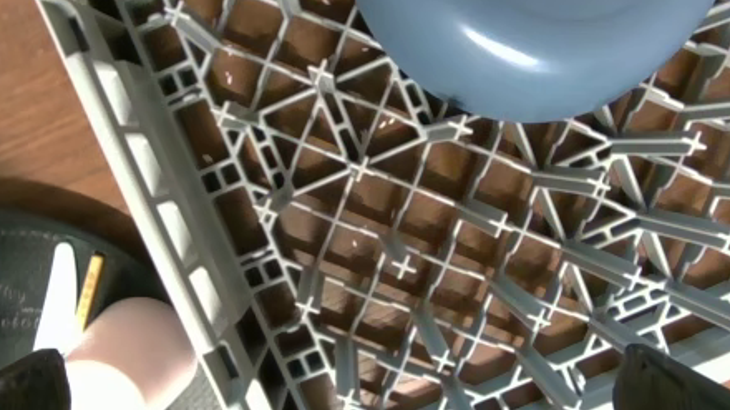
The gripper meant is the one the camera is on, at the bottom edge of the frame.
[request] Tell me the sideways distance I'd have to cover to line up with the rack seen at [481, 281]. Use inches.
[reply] Maybe 3.7 inches to the right.
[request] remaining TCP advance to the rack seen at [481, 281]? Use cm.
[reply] Approximately 23.5 centimeters.
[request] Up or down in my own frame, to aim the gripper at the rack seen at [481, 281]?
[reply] Shift down.
